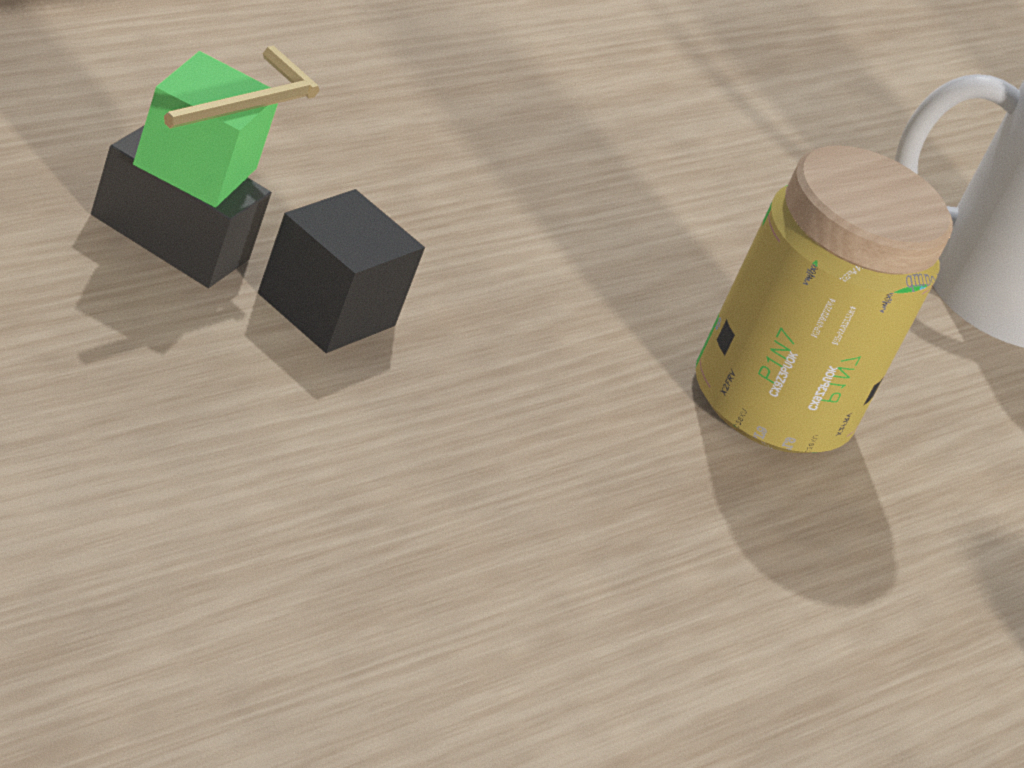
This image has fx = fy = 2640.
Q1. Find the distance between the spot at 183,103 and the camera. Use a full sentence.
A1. The distance from the camera to the spot at 183,103 is 94.0 cm.

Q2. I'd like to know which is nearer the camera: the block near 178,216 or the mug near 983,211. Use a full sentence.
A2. From the camera's viewpoint, the closer of the block near 178,216 and the mug near 983,211 is the block.

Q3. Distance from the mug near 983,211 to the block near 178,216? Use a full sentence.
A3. The vector from the block near 178,216 to the mug near 983,211 has a length of 35.3 cm.

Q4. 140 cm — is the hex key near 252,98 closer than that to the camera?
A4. Yes

